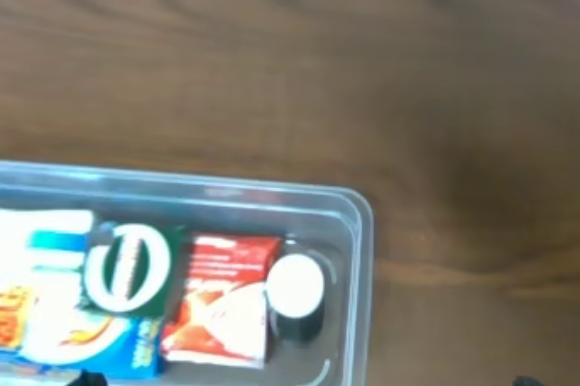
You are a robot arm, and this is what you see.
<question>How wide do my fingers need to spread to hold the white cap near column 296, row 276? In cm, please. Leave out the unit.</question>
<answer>3.0</answer>
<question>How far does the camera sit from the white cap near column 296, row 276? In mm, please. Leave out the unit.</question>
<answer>289</answer>
